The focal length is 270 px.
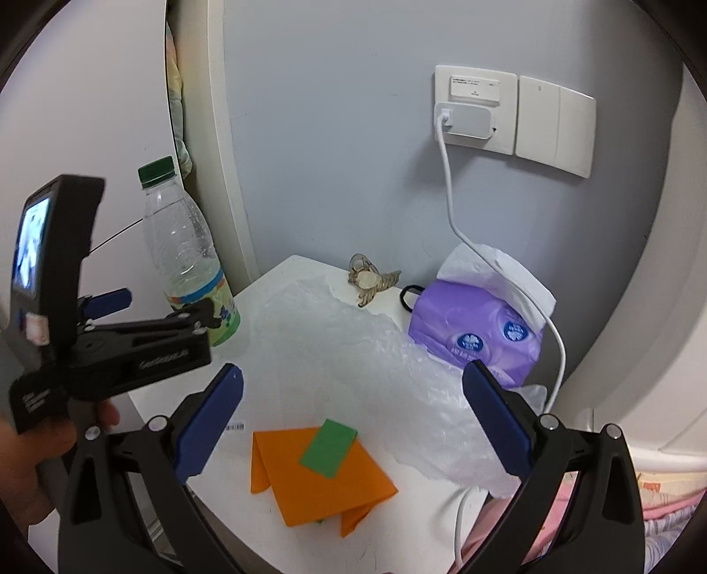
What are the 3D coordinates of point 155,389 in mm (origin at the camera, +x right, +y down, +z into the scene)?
(-225, 112, 248)

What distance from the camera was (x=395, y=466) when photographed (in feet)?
0.61

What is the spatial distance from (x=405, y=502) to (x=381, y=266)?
295 millimetres

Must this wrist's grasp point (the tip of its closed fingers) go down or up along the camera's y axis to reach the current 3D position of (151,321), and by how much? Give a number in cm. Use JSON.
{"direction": "up", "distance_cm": 2.1}

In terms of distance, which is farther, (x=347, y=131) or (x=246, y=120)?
(x=246, y=120)

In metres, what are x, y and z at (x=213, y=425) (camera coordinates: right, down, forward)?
(-0.046, 0.045, 0.077)

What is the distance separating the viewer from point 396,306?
339 millimetres

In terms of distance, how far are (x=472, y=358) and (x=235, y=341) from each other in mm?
258

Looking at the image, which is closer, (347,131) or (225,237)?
(347,131)

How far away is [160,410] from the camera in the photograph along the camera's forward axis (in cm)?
22.6

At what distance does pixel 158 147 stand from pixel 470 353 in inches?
20.27

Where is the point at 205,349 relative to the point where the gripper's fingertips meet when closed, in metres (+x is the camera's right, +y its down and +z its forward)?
(-0.080, -0.006, 0.006)

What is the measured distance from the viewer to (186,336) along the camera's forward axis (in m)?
0.13

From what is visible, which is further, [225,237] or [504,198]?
[225,237]

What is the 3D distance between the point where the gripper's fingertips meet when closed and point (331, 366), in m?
0.14

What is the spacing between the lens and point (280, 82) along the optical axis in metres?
0.28

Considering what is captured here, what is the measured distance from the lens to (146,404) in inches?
9.05

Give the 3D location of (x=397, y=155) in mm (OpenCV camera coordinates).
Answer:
(58, -158, 277)

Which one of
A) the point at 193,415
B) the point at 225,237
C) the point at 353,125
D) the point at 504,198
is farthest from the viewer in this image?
the point at 225,237

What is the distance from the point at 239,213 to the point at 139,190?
18.9cm

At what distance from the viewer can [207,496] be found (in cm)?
16.0

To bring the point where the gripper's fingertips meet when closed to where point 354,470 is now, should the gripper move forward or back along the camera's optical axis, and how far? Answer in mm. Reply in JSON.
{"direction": "forward", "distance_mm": 45}

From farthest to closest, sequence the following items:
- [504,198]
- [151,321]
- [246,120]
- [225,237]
[225,237] → [246,120] → [504,198] → [151,321]

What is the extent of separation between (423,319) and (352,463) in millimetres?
149

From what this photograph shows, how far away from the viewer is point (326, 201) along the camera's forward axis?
14.31 inches

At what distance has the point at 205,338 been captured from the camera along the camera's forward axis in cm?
13.5

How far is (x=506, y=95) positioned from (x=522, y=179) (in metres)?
0.09
